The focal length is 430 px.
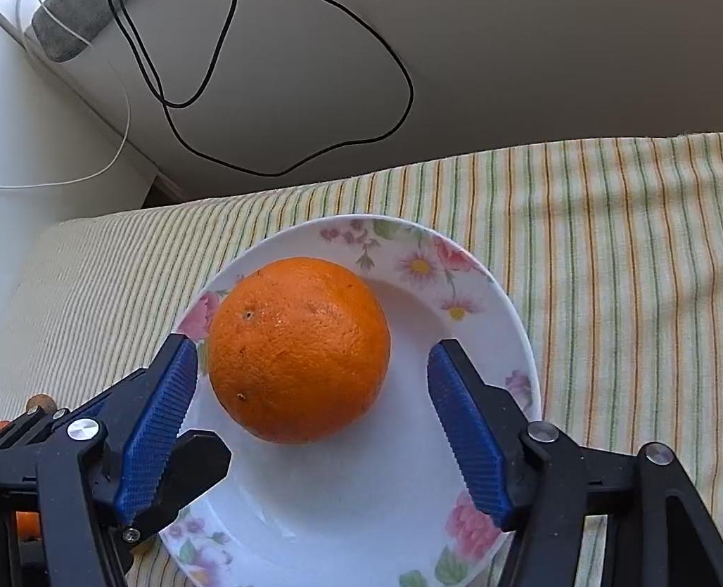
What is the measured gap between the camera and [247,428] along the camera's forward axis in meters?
0.151

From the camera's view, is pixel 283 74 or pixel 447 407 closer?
pixel 447 407

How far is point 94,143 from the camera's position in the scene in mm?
497

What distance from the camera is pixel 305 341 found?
0.136 m

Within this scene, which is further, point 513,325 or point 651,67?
point 651,67

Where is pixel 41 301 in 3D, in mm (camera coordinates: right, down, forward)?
(-325, 19, 359)

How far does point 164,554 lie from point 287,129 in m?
0.439

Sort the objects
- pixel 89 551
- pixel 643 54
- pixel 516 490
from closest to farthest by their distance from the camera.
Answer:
1. pixel 89 551
2. pixel 516 490
3. pixel 643 54

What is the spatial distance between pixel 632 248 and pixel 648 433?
7.5 centimetres

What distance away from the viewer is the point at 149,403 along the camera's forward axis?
0.276 feet

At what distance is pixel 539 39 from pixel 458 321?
0.296 metres

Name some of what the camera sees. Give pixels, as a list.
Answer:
- black cable (278, 72)

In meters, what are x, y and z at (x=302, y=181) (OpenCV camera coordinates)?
(-0.078, -0.148, 0.560)

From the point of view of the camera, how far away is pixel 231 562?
0.150 m

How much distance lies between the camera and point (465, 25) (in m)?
0.312

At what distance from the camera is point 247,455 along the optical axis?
0.189 metres

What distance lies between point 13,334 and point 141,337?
252 millimetres

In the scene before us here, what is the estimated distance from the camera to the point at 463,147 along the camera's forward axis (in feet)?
1.485
